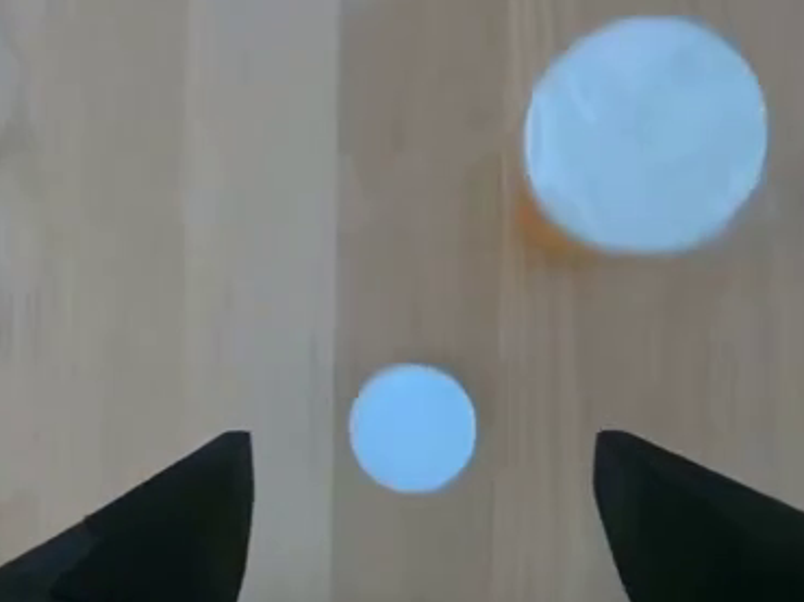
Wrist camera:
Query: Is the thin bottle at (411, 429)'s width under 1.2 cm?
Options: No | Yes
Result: No
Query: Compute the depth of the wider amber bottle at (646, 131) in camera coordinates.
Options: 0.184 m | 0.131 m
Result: 0.131 m
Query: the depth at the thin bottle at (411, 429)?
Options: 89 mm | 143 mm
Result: 143 mm
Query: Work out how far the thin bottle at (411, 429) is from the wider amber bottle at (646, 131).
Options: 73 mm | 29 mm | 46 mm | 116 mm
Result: 73 mm
